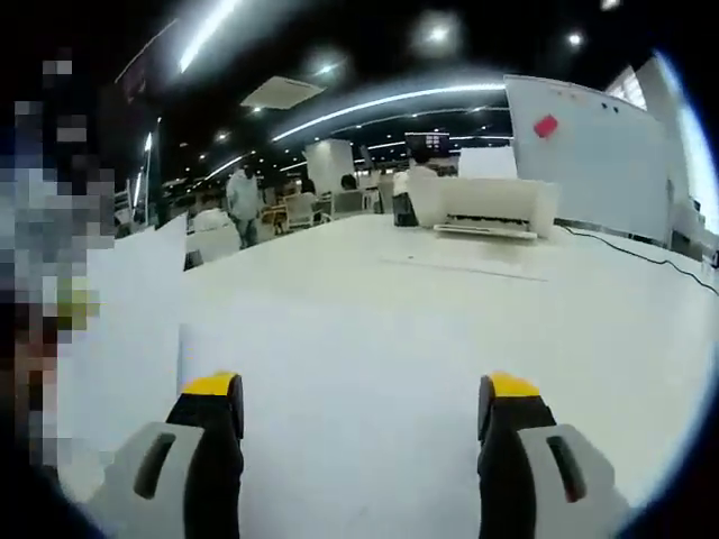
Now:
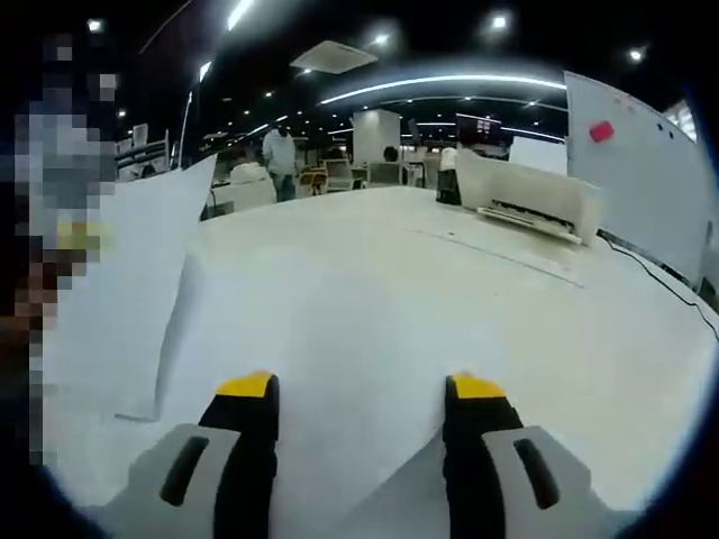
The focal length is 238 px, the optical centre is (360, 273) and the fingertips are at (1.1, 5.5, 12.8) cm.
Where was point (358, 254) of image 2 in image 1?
[325, 292]
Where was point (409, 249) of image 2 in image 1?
[371, 280]
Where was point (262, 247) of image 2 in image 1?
[235, 297]
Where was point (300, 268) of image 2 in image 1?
[274, 313]
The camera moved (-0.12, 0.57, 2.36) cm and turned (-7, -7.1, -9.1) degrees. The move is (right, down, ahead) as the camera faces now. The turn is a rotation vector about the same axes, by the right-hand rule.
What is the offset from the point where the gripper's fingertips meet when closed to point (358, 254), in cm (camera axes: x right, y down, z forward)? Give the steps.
Same point in image 1: (325, 292)
Lens distortion: small
Without the rotation = (325, 292) rotated by (7, 7.1, 9.1) degrees = (354, 260)
Disparity in y = 260 − 254 = 6 px, too small to triangulate
Depth ≈ 29.0 cm
Right of the camera = (x − centre x) × depth / focal length = (358 − 360) × 29.0 / 238 = -0.2 cm
Down from the camera = (y − centre y) × depth / focal length = (254 − 273) × 29.0 / 238 = -2.3 cm
Offset = (right, down, depth) − fingertips = (-0.2, -2.3, 29.0) − (1.1, 5.5, 12.8) = (-1.3, -7.8, 16.2) cm
Would the fingertips close on that exact spot? no
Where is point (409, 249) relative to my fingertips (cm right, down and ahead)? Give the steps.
Same point in image 1: (371, 280)
Lens distortion: small
Without the rotation = (371, 280) rotated by (7, 7.1, 9.1) degrees = (402, 255)
Disparity in x = 402 − 409 = -7 px, too small to triangulate
Depth ≈ 30.5 cm
Right of the camera = (x − centre x) × depth / focal length = (409 − 360) × 30.5 / 238 = 6.3 cm
Down from the camera = (y − centre y) × depth / focal length = (249 − 273) × 30.5 / 238 = -3.1 cm
Offset = (right, down, depth) − fingertips = (6.3, -3.1, 30.5) − (1.1, 5.5, 12.8) = (5.2, -8.6, 17.7) cm
Would the fingertips close on that exact spot? no
